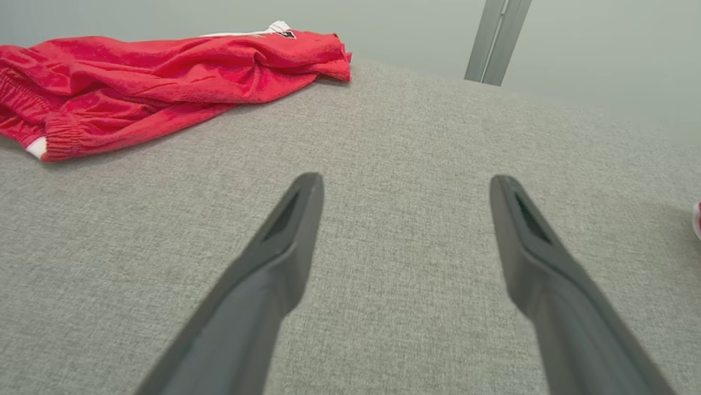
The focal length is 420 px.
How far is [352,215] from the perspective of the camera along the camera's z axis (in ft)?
0.836

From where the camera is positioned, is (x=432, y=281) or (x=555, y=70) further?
(x=555, y=70)

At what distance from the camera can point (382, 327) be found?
0.674 ft

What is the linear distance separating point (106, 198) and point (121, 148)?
43 mm

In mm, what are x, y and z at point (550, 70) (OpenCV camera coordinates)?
(368, -233, 717)

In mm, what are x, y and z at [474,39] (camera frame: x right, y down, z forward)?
(223, -284, 711)

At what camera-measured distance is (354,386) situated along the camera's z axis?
187mm

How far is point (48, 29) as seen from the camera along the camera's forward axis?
0.846 metres

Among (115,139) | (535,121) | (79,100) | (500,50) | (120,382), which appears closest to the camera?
(120,382)

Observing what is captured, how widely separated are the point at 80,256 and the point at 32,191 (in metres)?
0.064

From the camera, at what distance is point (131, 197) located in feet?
0.833

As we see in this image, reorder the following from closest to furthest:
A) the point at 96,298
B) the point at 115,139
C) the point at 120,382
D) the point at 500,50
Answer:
the point at 120,382 → the point at 96,298 → the point at 115,139 → the point at 500,50

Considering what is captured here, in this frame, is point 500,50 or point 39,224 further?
point 500,50

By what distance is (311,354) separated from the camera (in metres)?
0.195

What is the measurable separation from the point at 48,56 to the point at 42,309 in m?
0.232

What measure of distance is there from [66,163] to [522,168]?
1.019 feet

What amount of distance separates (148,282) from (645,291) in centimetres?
27.2

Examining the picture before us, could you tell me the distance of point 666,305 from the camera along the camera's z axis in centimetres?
22.4

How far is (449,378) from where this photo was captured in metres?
0.191

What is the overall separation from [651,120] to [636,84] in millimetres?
360

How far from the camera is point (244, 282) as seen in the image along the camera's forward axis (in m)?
0.076

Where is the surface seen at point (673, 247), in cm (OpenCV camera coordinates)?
(21.7, 3.5, 25.9)

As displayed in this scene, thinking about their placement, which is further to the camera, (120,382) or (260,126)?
(260,126)
